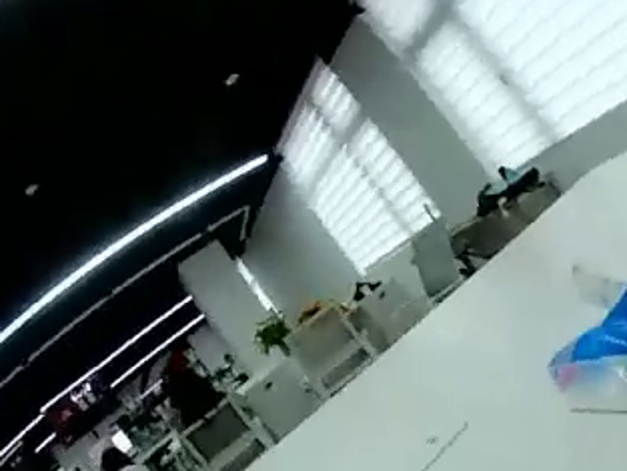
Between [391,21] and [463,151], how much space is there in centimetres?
106.7

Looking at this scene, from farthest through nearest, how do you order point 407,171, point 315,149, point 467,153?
1. point 315,149
2. point 407,171
3. point 467,153

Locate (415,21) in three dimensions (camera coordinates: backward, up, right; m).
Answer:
(-2.518, 1.452, 0.585)

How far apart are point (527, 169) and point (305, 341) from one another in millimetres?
1858

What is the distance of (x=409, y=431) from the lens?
51.9 centimetres

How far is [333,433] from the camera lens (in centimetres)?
73.9

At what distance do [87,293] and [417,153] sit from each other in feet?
12.531

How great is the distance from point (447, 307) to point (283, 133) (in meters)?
3.681

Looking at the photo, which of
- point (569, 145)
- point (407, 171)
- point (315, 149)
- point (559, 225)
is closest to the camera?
point (559, 225)

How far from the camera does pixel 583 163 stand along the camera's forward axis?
6.571 ft

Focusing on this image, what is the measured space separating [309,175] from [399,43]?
1.949m

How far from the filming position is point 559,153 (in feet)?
6.909

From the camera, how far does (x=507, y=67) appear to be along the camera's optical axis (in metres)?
2.154

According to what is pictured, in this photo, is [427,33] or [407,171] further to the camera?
[407,171]

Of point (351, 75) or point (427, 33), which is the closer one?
point (427, 33)

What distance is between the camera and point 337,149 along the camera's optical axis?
3.832 meters

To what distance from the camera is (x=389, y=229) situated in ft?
12.342

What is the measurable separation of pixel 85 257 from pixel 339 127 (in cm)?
264.0

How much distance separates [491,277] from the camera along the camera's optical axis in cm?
105.1

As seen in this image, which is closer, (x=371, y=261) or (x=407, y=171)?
(x=407, y=171)

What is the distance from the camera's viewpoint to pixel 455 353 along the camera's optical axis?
69.4cm

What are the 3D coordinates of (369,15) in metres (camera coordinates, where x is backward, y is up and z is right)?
(-2.809, 1.632, 0.316)

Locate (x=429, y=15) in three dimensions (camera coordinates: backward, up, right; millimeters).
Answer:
(-2412, 1454, 651)
